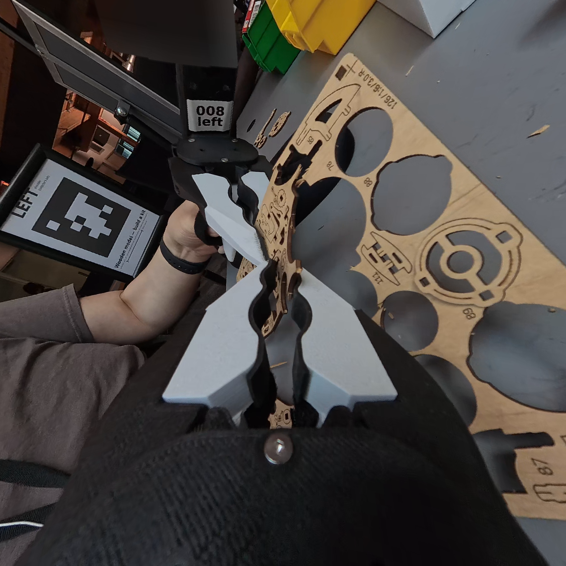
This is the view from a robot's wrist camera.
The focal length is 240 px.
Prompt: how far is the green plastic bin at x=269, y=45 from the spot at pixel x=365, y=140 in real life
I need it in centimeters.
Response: 49.3 centimeters

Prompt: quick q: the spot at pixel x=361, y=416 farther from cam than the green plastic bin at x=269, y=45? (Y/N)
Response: N

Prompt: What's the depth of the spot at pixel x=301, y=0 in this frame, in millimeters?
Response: 271 millimeters

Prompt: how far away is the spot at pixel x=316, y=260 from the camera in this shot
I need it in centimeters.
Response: 18.6 centimeters

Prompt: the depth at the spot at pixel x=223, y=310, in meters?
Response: 0.094 meters

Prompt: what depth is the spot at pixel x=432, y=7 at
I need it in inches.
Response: 6.5 inches

